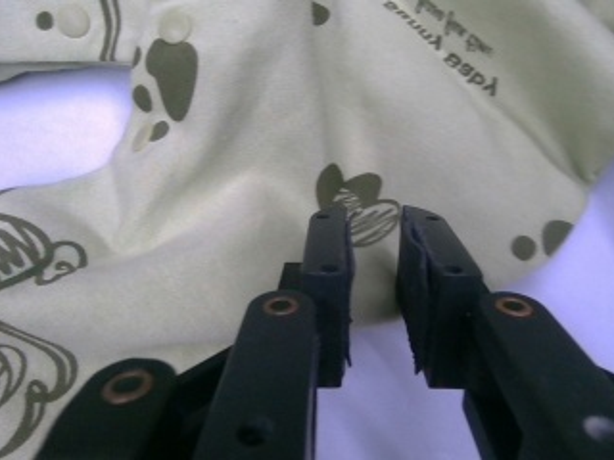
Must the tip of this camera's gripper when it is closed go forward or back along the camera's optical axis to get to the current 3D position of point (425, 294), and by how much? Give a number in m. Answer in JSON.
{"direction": "back", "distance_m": 0.033}

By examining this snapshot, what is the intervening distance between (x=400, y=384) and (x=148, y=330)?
0.065m

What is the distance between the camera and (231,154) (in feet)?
0.385

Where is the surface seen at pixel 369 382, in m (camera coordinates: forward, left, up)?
(0.108, -0.016, -0.040)

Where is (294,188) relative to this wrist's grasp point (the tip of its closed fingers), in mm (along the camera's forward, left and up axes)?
(8, 21, 18)

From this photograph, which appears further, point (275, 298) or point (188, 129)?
point (188, 129)

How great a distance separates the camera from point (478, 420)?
0.219 ft

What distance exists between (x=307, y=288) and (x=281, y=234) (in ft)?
0.129

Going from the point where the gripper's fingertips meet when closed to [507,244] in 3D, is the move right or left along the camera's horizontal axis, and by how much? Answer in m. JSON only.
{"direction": "right", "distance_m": 0.038}

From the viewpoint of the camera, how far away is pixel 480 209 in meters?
0.116

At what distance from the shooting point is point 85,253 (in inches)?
4.39

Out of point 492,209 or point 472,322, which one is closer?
point 472,322

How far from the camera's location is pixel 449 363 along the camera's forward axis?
0.074 m

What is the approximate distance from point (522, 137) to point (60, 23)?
0.473 ft

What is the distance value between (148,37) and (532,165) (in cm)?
11.7

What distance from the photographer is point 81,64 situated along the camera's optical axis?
0.128m

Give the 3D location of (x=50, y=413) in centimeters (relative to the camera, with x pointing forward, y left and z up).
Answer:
(10.2, 5.9, -4.3)

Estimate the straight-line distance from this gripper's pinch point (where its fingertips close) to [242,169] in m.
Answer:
0.043

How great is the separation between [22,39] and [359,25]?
0.099 metres

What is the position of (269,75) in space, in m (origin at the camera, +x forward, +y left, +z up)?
(0.115, 0.010, 0.042)

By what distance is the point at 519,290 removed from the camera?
0.110 metres

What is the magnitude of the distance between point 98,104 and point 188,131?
32 mm

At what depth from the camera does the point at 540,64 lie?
120 mm

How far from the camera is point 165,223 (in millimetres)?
114

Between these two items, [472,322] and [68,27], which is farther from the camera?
[68,27]
